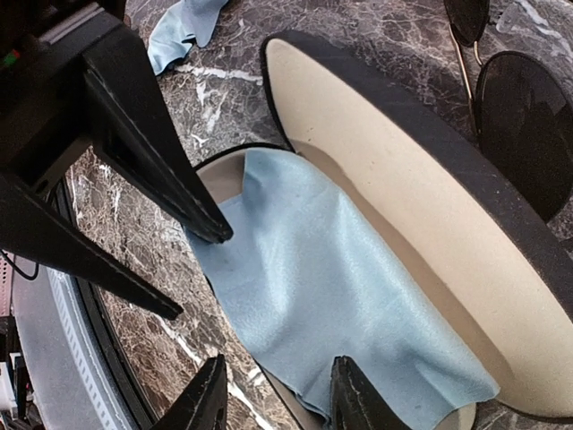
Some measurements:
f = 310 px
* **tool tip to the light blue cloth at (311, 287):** 3 cm
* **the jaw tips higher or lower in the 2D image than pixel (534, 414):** higher
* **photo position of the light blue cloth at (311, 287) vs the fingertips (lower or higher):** higher
